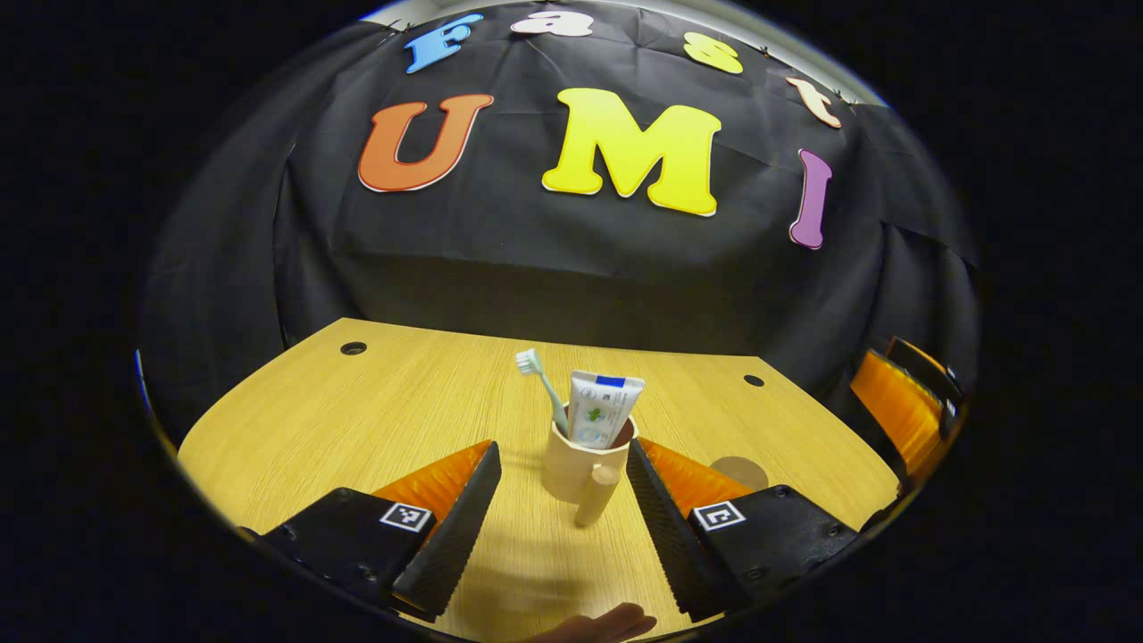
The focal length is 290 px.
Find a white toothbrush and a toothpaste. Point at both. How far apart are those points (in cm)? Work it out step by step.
White toothbrush: pixel (529, 367), depth: about 18.1 cm
Toothpaste: pixel (604, 396), depth: about 16.8 cm
Offset in the image plane: about 5.0 cm
Depth offset = 18.1 - 16.8 = 1.3 cm
Total distance = sqrt(offset in the image plane^2 + depth offset^2) = sqrt(5.0^2 + 1.3^2) = 5.2 cm
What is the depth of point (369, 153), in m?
0.371
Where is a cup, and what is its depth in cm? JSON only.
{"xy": [573, 461], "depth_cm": 19.0}
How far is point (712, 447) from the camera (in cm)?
30.1
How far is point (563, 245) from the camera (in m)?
0.483
